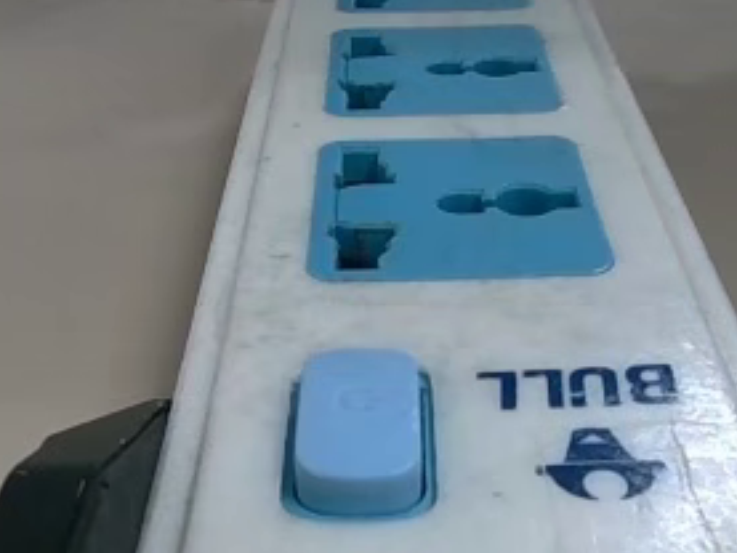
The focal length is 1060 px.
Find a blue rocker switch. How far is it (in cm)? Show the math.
Position in the image: (357, 432)
Opposite edges: (288, 434), (432, 434)
Size in pixels = 432 - 288 = 144 px
Physical size ≈ 1.2 cm
Distance from the camera = focal length * physical size / size in pixels = 1060 * 1.2 / 144 = 8.8 cm
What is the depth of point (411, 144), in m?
0.133
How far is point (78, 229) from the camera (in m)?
0.194
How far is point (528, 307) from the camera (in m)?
0.103
